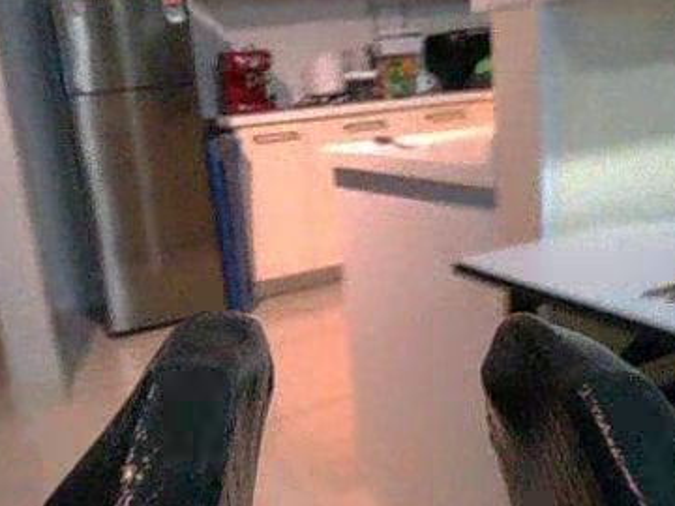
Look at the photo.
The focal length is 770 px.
please estimate depth for the spot at (141,486)
Report lengths in cm.
6.3
How far apart, point to point, are the spot at (546,128) and the spot at (480,178), in cm?
13.2
Estimate depth: the spot at (546,128). Report lengths in cm.
90.7
Which has the lower depth value, the spot at (203,409) or the spot at (439,178)?
spot at (203,409)
What depth would a depth sensor at the camera report for the spot at (599,143), in cm?
94.1
